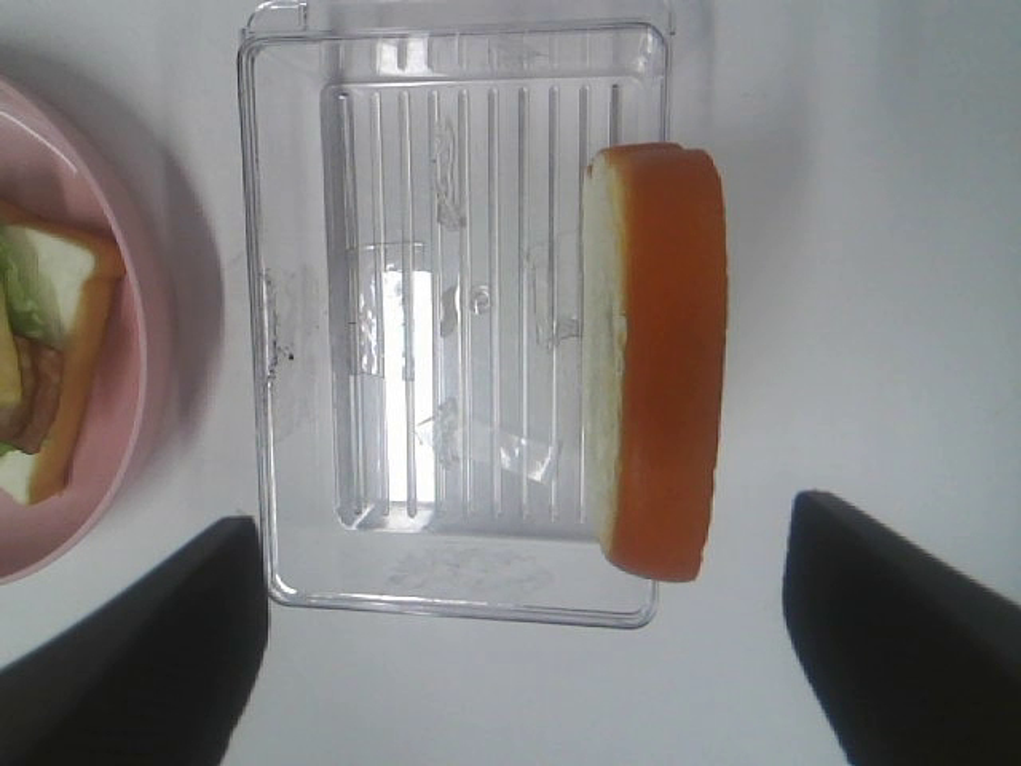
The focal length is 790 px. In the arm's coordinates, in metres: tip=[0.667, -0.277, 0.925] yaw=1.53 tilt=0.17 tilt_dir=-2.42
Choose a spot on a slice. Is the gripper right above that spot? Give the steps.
Slice: pixel (654, 359)
Going straight down, the gripper lands at: (557, 323)
Error right in the image ≈ 0.024 m
Error up in the image ≈ 0.020 m (as if seen from straight overhead; perspective puts the point's pixel below the landing spot)
Image right, in the arm's axes = (cos(yaw), sin(yaw)) = (cos(1.53), sin(1.53)) = (0.041, 0.999)
Image up, in the arm's axes = (-sin(yaw), cos(yaw)) = (-0.999, 0.041)
Move = error right · image right + error up · image up = 0.024 · (0.041, 0.999) + 0.020 · (-0.999, 0.041) = (-0.019, 0.025) m
Target = tip + move = (0.667, -0.277) + (-0.019, 0.025) = (0.648, -0.252) m
Distance to move = √((-0.019)² + 0.025²) = 0.031 m
Lined up (within 0.02 m)? 0.031 ≥ 0.02, so no
